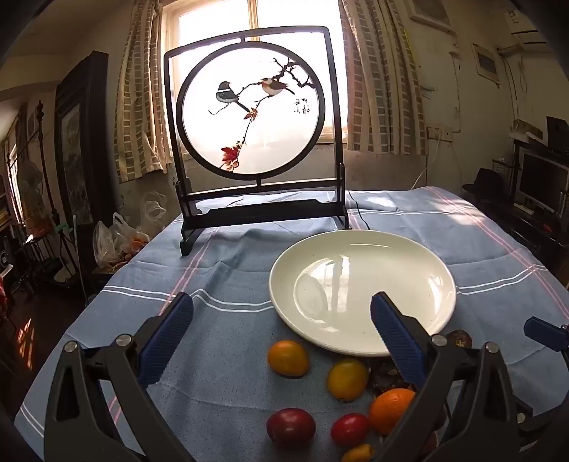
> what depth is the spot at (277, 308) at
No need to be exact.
~227 mm
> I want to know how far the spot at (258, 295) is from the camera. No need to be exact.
~303 mm
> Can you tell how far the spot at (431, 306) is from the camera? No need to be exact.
~220 mm
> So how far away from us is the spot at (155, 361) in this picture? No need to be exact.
~64 mm
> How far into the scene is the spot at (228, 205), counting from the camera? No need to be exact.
~636 mm
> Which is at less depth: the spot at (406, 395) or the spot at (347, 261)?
the spot at (406, 395)
